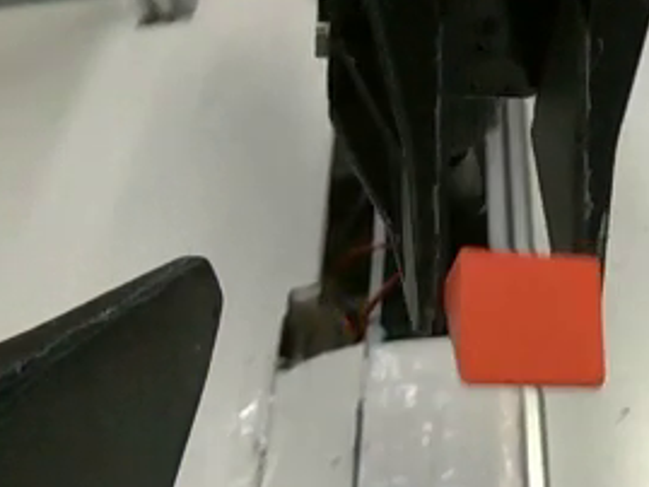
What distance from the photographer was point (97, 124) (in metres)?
0.793

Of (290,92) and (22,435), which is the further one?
(290,92)

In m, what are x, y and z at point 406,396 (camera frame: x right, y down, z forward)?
(0.048, 0.088, 0.559)

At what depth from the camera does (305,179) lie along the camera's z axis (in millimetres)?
698

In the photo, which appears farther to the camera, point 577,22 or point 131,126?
point 131,126

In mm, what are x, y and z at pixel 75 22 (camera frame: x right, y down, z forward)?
(-219, -199, 894)

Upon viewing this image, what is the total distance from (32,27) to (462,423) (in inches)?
22.79

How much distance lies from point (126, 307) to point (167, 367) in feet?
0.052

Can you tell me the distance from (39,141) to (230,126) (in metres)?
0.156

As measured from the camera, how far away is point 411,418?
0.550 metres

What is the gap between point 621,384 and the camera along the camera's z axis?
527 mm

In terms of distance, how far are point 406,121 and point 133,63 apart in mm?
660

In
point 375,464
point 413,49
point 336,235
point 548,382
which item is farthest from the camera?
point 336,235

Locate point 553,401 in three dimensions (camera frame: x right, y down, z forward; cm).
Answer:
(12.9, 9.0, 53.3)

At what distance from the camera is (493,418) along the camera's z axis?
53.5 centimetres

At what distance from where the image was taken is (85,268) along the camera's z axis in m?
0.696

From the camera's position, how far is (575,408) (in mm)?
526

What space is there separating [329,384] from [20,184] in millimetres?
323

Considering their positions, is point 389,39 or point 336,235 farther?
point 336,235

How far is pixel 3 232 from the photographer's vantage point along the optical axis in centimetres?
73.9

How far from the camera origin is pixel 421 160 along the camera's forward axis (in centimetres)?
20.9

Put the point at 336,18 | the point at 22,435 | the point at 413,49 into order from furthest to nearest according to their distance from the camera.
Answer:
the point at 336,18
the point at 413,49
the point at 22,435

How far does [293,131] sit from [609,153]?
1.749ft
